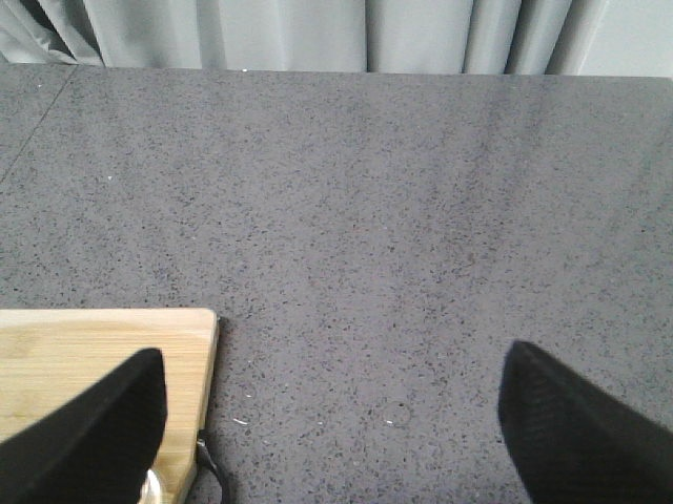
1. Pick the nearer of the spot at pixel [370, 206] and the spot at pixel [595, 318]. Tell me briefly.
Going with the spot at pixel [595, 318].
2. Estimate depth: the spot at pixel [45, 167]. I need it in centimeters. Tell me briefly.
It's 46.6 cm away.
3. What's the z-distance of the spot at pixel [482, 138] from the camera, in centimeters? Tell me briefly.
Somewhere near 51.8 cm.
4. The spot at pixel [492, 96] vs the spot at pixel [56, 377], which is nearer the lens? Tell me briefly.
The spot at pixel [56, 377] is the nearer one.
